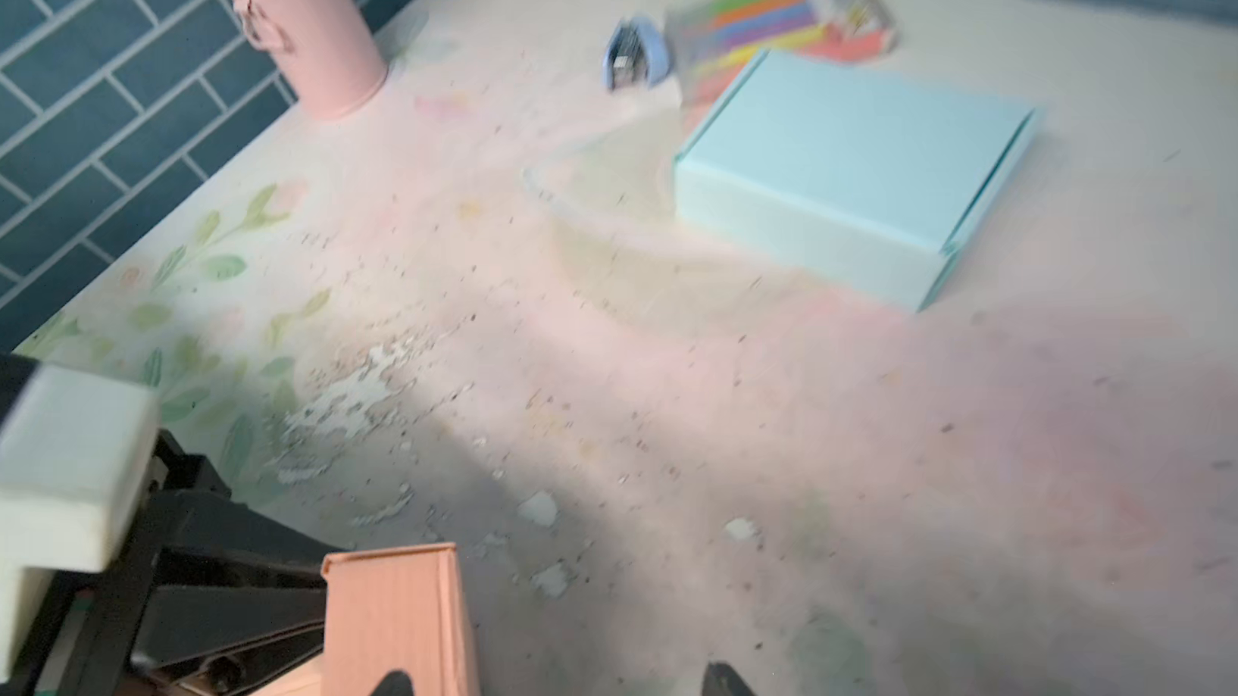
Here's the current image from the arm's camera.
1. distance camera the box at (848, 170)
Looks like 27 centimeters.
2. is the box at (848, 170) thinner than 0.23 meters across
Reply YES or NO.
YES
